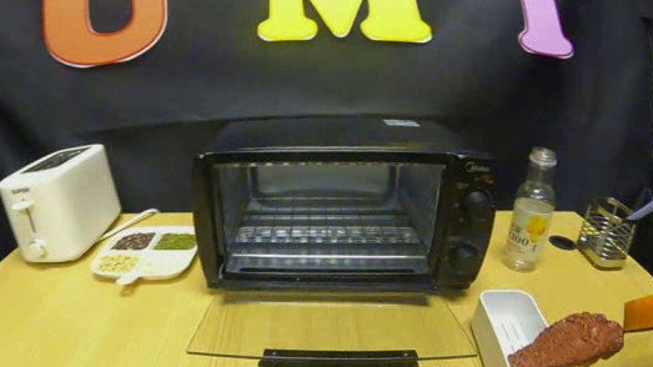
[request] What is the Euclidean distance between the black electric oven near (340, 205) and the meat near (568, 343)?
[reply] Around 410 millimeters.
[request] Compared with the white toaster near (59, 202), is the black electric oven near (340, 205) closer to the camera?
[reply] no
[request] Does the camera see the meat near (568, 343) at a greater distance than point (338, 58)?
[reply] no
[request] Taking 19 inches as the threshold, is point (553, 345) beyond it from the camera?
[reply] no
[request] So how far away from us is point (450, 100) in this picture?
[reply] The depth is 794 millimeters.
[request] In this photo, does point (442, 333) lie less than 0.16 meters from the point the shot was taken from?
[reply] no
